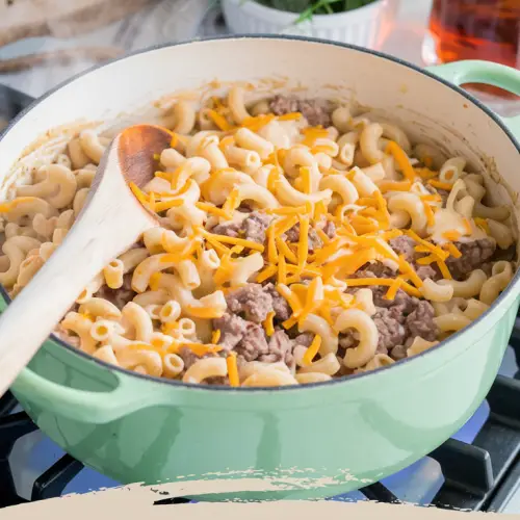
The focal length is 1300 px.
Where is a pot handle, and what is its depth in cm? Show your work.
Pixel: (92, 399)
Endpoints: (13, 389), (171, 401)
Apparent span = √((171 − 13)² + (401 − 389)²) = 158 px
Physical span ≈ 7.5 cm
Distance = focal length × physical span ÷ apparent span = 1300 × 7.5 ÷ 158 = 61.7 cm
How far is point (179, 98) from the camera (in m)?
0.874
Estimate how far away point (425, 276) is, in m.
0.766
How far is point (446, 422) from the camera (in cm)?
69.3
